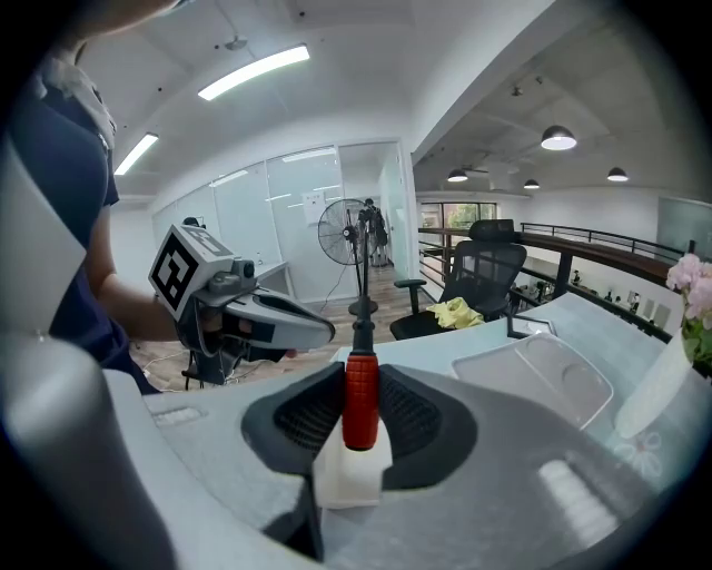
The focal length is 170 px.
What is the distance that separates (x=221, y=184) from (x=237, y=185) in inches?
14.24

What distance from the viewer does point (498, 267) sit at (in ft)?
2.958

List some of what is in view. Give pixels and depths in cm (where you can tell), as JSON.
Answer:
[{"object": "red handle", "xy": [361, 397], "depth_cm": 9.8}, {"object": "white box", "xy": [348, 482]}]

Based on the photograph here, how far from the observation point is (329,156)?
2165 mm

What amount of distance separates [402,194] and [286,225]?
6.173 ft

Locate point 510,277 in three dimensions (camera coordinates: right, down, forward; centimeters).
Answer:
(90.7, -1.8, 82.3)

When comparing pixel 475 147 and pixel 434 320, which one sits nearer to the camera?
pixel 434 320

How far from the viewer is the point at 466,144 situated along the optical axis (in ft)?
11.036

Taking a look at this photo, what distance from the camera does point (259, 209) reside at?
7.737 ft

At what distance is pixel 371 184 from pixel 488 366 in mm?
3813

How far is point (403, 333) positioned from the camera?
0.970 metres

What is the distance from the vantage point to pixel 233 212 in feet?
7.694

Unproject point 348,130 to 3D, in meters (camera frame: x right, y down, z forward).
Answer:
(-0.170, -2.235, 2.022)

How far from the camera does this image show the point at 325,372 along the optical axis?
8.9cm

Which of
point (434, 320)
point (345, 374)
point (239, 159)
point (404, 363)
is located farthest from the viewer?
point (239, 159)

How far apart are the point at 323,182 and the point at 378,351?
255.4 cm

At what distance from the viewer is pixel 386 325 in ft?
6.451

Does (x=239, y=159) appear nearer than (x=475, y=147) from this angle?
Yes
